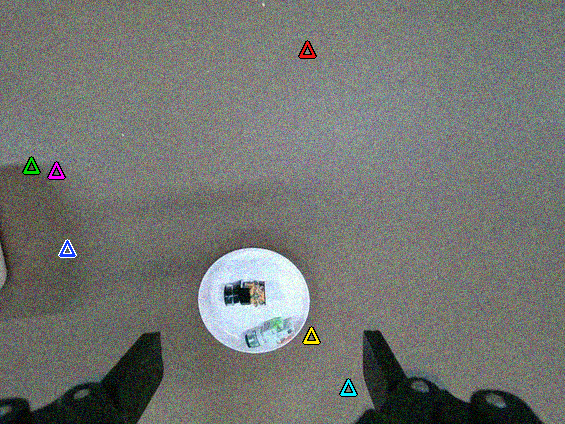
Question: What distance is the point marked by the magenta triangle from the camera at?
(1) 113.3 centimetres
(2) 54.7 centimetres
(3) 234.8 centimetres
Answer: (2) 54.7 centimetres

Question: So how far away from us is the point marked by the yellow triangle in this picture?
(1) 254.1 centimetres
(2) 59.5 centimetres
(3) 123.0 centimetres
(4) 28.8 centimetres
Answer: (2) 59.5 centimetres

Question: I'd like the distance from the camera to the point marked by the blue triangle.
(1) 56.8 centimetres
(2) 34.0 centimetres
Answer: (1) 56.8 centimetres

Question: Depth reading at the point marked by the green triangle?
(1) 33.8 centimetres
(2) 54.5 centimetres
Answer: (2) 54.5 centimetres

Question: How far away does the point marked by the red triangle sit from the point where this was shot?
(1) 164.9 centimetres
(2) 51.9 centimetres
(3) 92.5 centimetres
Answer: (2) 51.9 centimetres

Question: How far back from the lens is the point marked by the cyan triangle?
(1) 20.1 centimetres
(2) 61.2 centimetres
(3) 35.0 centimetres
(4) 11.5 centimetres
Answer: (2) 61.2 centimetres

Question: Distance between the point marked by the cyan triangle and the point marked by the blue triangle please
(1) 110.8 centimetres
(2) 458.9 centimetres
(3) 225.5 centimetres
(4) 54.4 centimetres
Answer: (4) 54.4 centimetres

